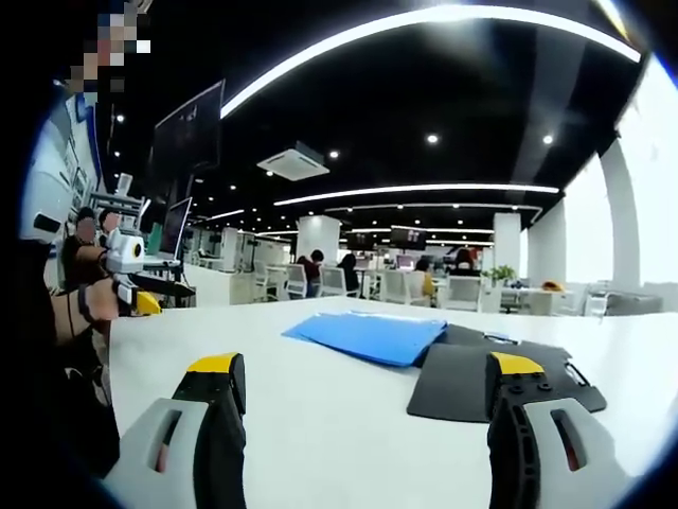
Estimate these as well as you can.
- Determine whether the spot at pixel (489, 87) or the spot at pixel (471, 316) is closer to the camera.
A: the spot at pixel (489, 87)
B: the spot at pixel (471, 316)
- B
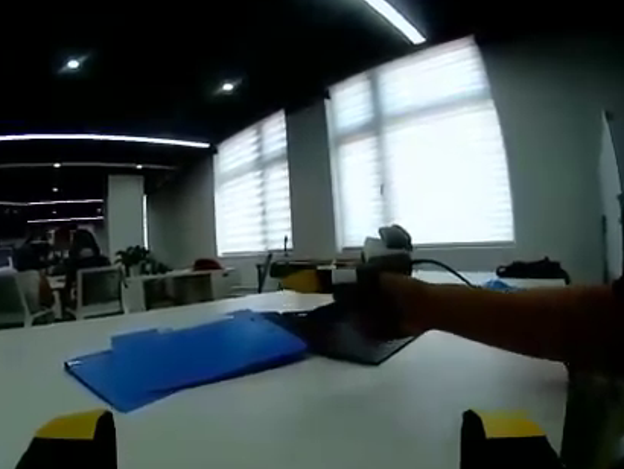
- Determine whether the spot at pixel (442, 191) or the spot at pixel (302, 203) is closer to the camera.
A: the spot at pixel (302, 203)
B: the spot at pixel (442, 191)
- B
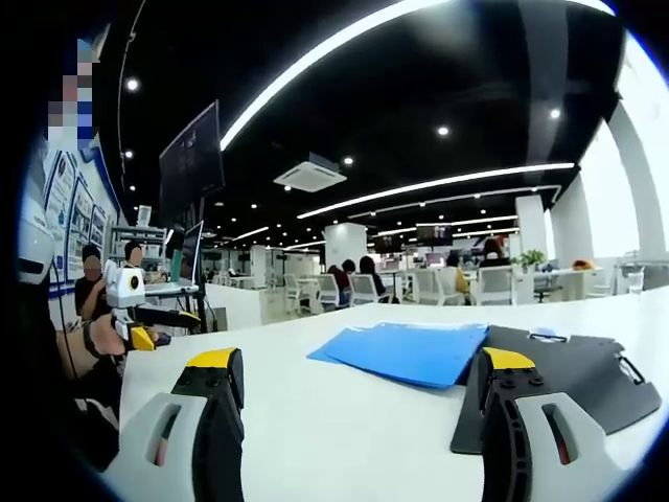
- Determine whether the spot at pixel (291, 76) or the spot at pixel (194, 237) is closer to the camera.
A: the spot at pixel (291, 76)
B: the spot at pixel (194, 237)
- B
